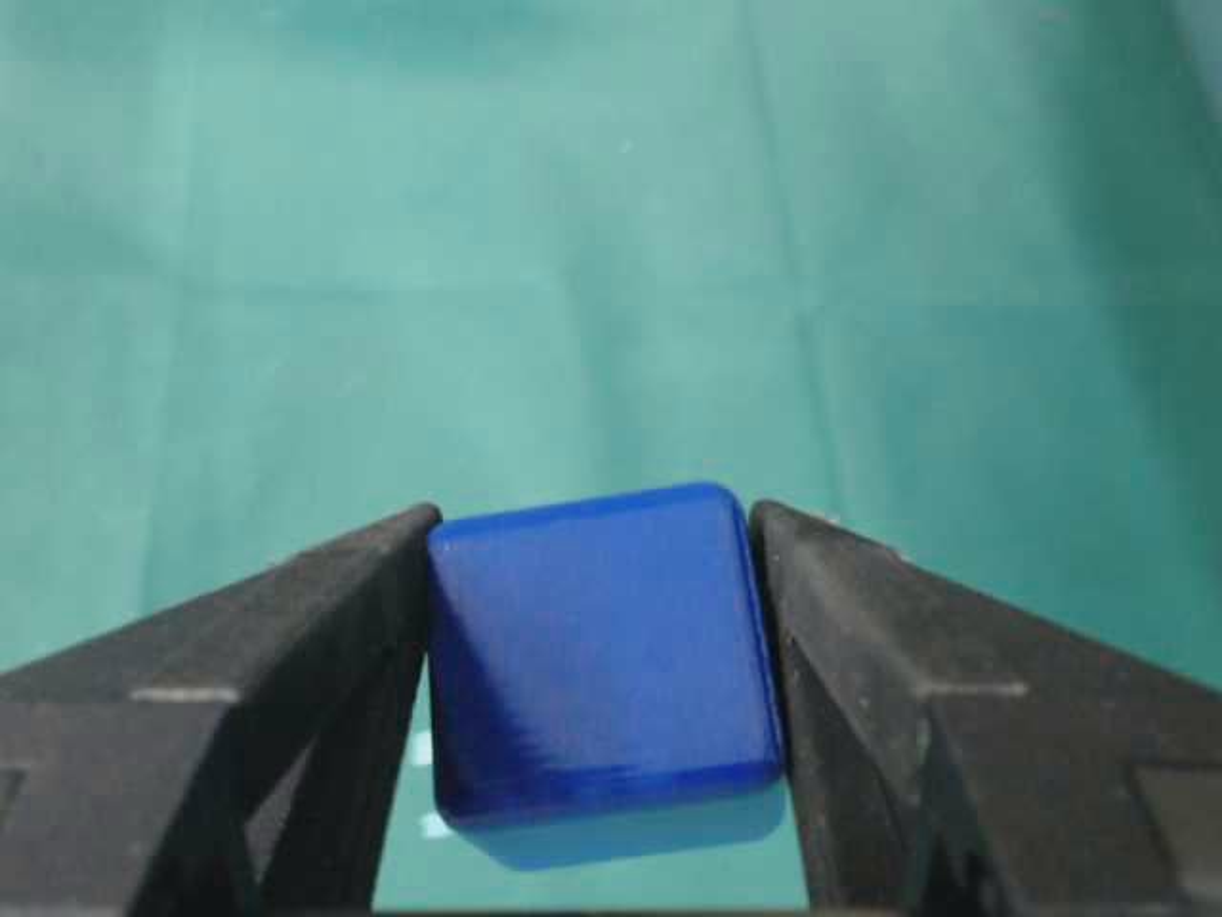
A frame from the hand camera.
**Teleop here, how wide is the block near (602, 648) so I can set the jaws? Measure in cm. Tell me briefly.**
Edge to edge, the block near (602, 648) spans 3.8 cm.

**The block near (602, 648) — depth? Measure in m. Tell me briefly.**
In camera coordinates, the block near (602, 648) has a depth of 0.141 m.

